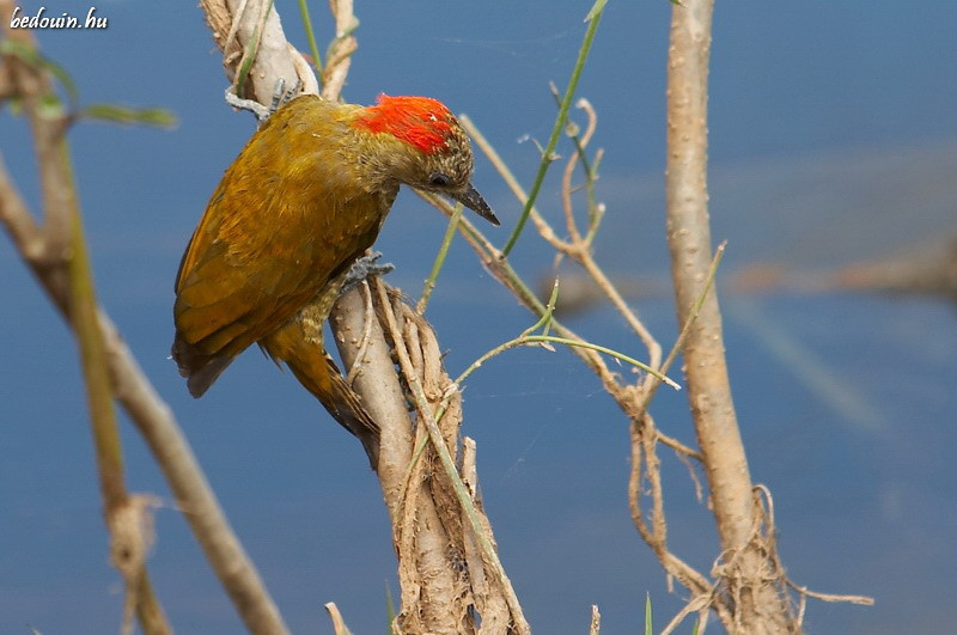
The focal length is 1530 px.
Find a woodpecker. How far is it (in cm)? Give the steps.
Pixel: (309, 234)
Endpoints: (190, 392), (409, 98)
Span in pixels = sqrt((409 - 190)**2 + (392 - 98)**2) = 367 px
Actual span ~ 9.8 cm
Depth = focal length * actual span / span in pixels = 1530 * 9.8 / 367 = 40.9 cm
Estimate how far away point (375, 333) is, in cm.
39.6
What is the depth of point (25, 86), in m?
0.233
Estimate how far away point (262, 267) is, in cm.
40.7
